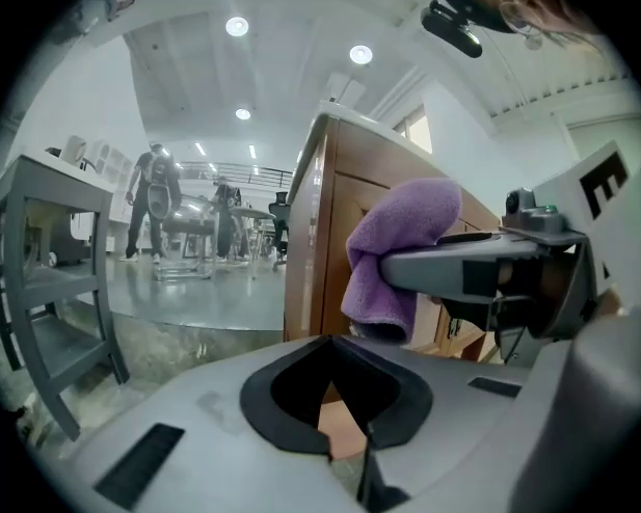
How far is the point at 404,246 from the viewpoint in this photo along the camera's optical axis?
101 millimetres

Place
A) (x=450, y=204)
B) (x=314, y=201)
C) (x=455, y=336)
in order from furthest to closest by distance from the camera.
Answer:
(x=455, y=336)
(x=314, y=201)
(x=450, y=204)

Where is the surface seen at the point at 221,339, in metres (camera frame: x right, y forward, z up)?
(-0.345, 0.457, -0.285)

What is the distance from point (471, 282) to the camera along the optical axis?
2.52 inches

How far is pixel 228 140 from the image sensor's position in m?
4.111

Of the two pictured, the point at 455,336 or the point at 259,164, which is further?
the point at 259,164

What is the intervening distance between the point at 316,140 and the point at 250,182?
19.425 feet

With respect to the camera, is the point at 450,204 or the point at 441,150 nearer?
the point at 450,204

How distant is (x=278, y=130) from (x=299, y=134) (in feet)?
2.344

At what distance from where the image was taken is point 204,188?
13.848 feet

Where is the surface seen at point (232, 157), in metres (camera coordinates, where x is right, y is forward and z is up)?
(-3.058, 4.494, 3.413)

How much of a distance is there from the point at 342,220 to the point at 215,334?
1.895 ft

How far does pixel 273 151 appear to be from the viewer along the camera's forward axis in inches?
194.57

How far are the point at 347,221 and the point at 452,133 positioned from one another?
3.529 metres

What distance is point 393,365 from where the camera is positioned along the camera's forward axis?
0.194ft

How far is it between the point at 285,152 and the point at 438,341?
645.1 centimetres

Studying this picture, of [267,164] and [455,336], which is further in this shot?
[267,164]

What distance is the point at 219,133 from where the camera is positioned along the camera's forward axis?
3.780 m

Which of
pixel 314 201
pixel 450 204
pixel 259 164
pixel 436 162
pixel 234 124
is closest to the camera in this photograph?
pixel 450 204

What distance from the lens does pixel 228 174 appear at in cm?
471.0

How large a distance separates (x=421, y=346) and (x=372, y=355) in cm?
22.8

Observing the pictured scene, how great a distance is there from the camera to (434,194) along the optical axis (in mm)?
86

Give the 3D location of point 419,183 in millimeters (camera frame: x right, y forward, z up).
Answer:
(67, 90, 51)
